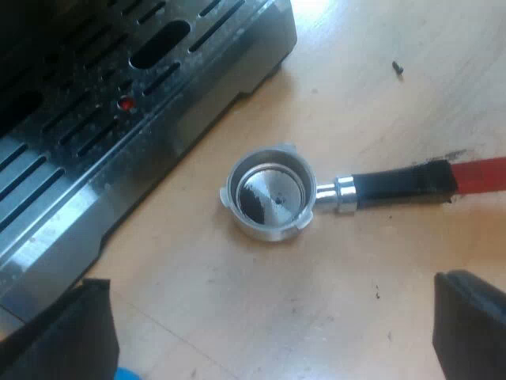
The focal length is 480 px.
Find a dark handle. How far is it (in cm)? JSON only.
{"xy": [425, 182], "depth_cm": 33.9}
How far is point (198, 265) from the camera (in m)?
0.328
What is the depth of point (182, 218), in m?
0.344
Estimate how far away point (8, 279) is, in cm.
26.5
